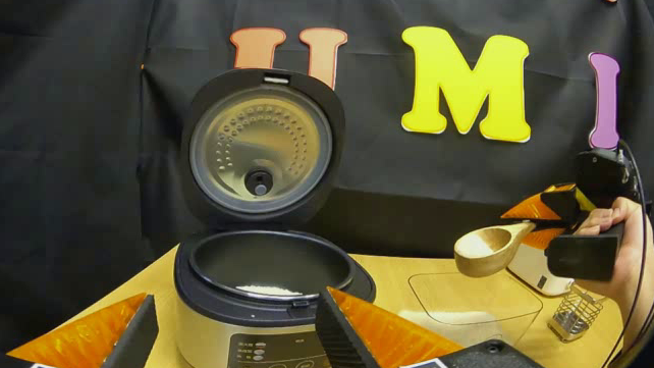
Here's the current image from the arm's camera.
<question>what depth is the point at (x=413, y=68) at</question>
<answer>72.1 centimeters</answer>
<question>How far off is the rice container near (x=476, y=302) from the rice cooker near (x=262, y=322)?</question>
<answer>47.9 centimeters</answer>
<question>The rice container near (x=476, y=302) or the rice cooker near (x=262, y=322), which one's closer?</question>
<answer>The rice cooker</answer>
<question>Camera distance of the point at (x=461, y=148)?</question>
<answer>72.9 centimeters</answer>
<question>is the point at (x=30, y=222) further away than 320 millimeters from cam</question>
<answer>Yes</answer>
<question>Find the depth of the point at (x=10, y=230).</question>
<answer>51.5 centimeters</answer>
